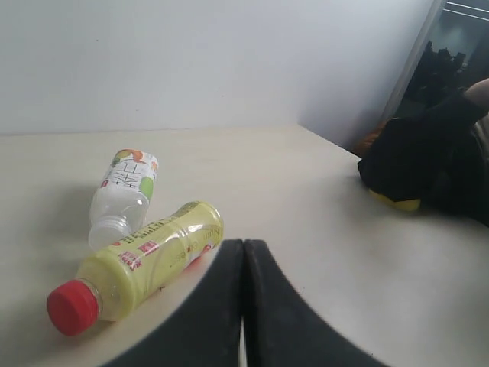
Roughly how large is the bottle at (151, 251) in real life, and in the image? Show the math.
Actual size ≈ 19.6 cm
Edge pixels: (55, 326), (211, 206)
Apparent size = sqrt((211 - 55)^2 + (326 - 206)^2) = 197 px
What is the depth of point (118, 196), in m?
0.422
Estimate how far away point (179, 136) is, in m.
0.775
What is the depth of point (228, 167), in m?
0.706
